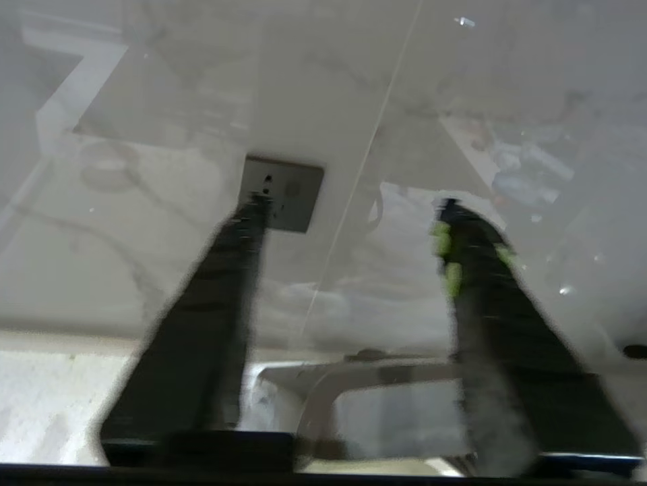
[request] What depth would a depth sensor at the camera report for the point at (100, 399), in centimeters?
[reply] 57.4 cm.
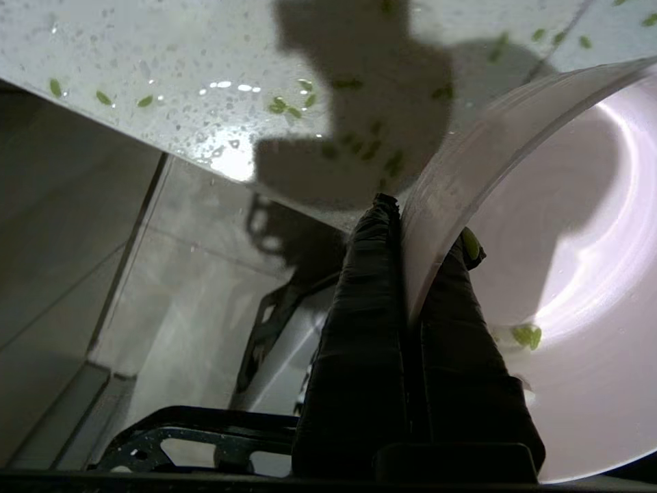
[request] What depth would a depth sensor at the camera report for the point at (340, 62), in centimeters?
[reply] 24.8 cm.
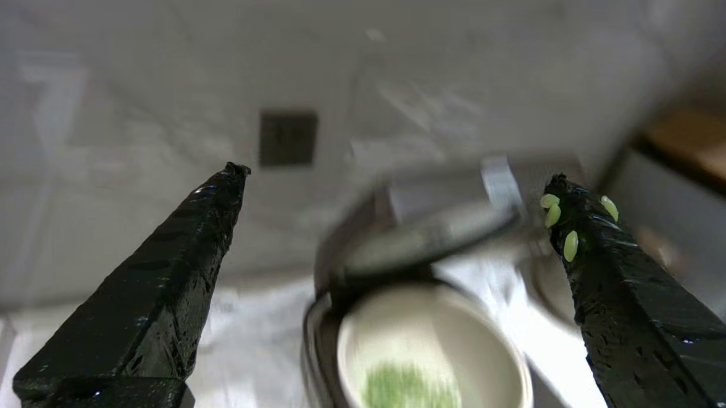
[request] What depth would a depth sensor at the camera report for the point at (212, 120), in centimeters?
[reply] 56.5 cm.
